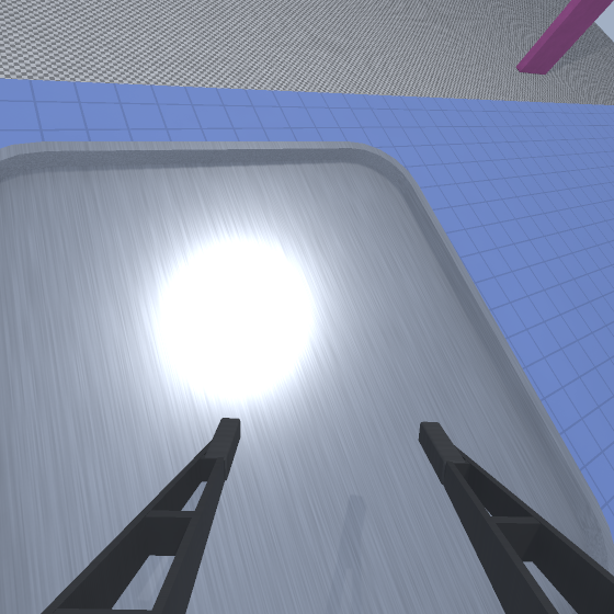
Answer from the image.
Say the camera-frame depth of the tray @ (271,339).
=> 17.8 centimeters.
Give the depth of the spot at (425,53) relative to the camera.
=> 192.6 centimeters.
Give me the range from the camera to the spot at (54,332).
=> 14.7 centimeters.
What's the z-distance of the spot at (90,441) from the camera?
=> 13.6 centimeters.
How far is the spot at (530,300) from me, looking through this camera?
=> 26.1 centimeters.
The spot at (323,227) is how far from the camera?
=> 22.1 centimeters.
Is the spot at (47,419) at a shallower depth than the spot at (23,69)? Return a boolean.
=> True
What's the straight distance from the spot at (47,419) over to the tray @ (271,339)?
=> 9.7 centimeters.
